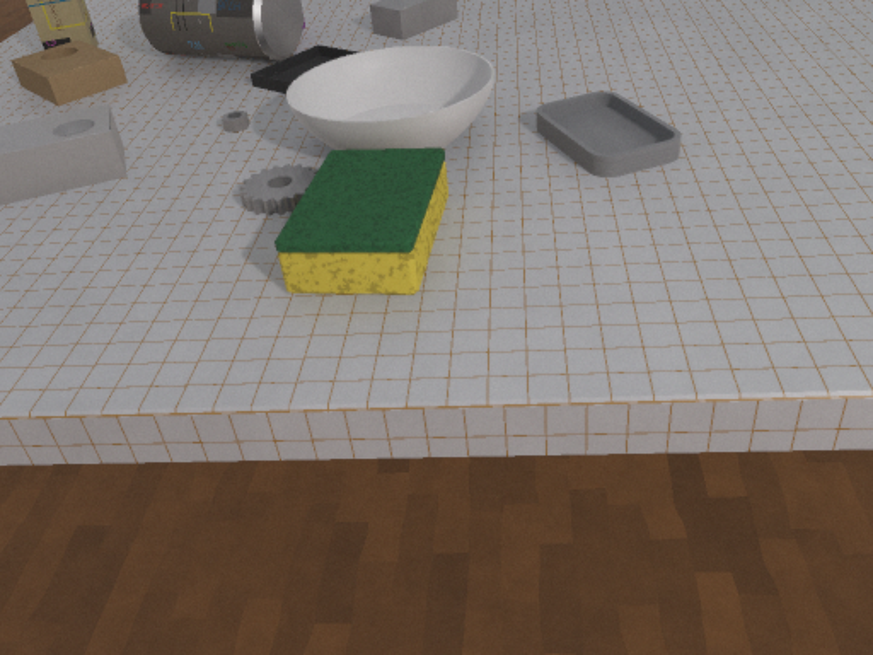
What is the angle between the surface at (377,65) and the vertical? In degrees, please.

24°

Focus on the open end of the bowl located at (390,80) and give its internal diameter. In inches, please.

4.8 inches

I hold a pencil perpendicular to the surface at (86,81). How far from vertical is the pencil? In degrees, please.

90°

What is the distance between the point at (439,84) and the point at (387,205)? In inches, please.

7.3 inches

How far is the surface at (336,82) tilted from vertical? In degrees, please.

30°

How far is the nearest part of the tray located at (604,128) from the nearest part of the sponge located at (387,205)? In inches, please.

3.1 inches

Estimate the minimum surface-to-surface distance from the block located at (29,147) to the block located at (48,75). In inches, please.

4.5 inches

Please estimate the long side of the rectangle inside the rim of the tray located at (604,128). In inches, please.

3.2 inches

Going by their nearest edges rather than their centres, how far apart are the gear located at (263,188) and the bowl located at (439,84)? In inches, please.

0.7 inches

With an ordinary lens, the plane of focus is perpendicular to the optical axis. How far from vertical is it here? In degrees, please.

36°

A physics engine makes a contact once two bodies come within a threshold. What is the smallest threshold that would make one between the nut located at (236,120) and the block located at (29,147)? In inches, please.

2.6 inches

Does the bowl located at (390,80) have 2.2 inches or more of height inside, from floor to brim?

no

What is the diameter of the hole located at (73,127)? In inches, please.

1.0 inches

